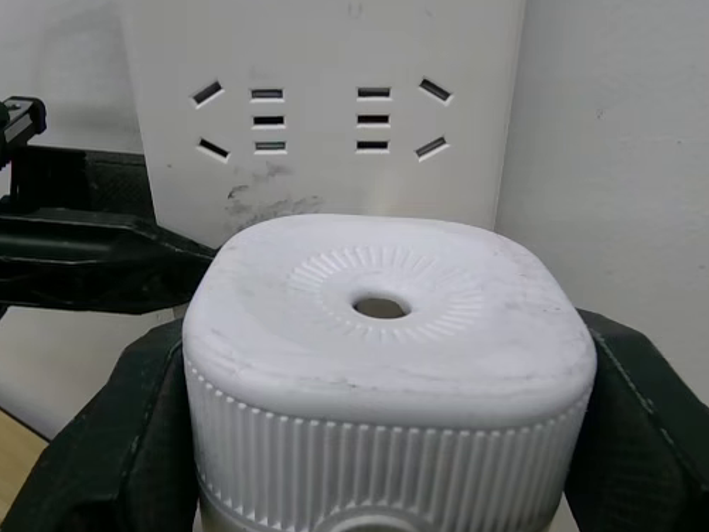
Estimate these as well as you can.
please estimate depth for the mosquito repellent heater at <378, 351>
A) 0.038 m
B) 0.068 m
B
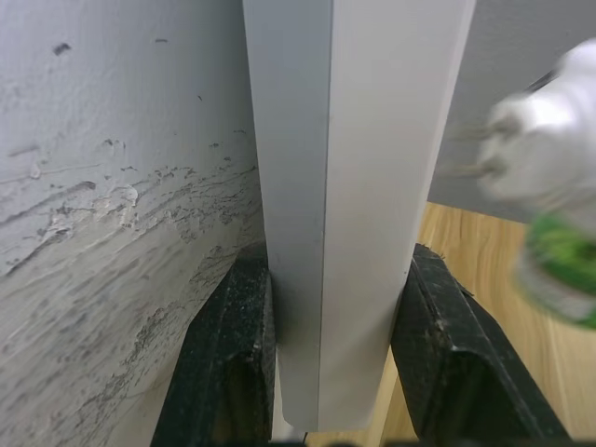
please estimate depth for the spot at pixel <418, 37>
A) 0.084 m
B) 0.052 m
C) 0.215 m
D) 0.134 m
B
